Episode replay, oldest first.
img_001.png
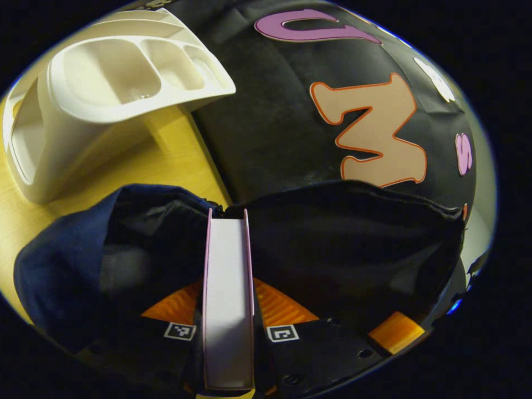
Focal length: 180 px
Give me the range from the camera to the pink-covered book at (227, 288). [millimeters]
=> 102 mm
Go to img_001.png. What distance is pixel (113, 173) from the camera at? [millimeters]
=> 172 mm
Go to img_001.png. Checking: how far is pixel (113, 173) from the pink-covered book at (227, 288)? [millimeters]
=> 223 mm
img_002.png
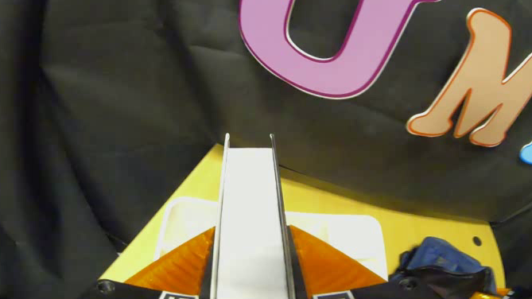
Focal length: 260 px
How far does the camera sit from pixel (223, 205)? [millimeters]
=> 140 mm
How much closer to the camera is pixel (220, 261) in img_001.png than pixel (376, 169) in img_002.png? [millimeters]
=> 443 mm
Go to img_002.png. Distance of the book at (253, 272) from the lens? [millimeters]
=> 104 mm
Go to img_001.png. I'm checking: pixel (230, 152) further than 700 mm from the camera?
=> no
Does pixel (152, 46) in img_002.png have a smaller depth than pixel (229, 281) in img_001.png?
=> no
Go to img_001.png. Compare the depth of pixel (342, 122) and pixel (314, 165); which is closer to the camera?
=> pixel (342, 122)
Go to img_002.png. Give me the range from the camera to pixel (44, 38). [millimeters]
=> 290 mm
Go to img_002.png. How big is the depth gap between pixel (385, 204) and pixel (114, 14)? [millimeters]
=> 316 mm
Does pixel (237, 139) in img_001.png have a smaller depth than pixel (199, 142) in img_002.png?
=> yes
